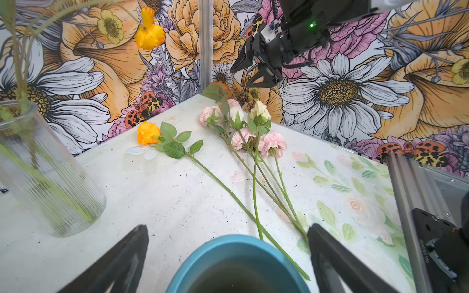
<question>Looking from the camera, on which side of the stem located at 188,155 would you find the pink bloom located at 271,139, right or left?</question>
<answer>right</answer>
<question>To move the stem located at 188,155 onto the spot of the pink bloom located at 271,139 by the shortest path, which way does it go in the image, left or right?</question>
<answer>right</answer>
